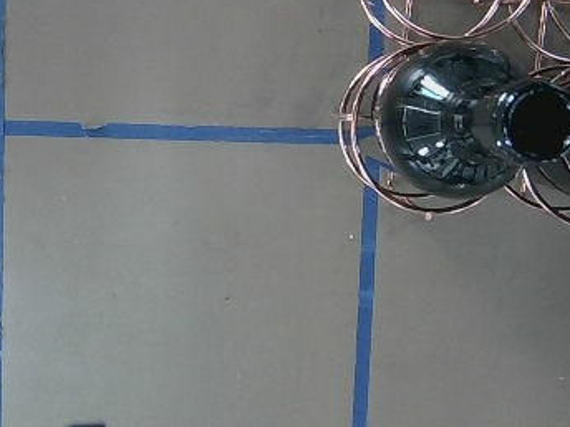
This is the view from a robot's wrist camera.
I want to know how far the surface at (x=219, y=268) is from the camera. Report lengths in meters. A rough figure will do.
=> 0.51 m.
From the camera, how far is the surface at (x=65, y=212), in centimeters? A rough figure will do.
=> 50 cm.
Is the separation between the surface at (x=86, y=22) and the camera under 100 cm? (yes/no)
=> Yes.
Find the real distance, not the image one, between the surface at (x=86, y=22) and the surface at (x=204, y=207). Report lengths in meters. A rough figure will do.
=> 0.14 m.
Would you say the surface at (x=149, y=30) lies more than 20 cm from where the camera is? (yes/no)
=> Yes.
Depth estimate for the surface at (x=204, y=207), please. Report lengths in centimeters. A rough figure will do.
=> 50 cm.
